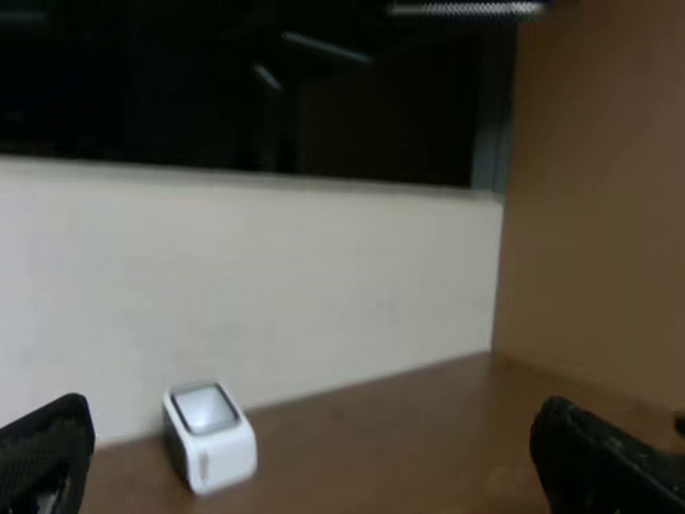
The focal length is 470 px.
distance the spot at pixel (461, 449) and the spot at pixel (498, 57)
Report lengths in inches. 31.8
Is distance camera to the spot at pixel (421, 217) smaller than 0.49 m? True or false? False
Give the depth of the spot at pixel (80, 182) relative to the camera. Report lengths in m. 0.525
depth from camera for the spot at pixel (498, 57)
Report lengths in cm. 102.8
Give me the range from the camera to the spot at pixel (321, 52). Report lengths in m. 0.785
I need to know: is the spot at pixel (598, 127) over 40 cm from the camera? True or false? True
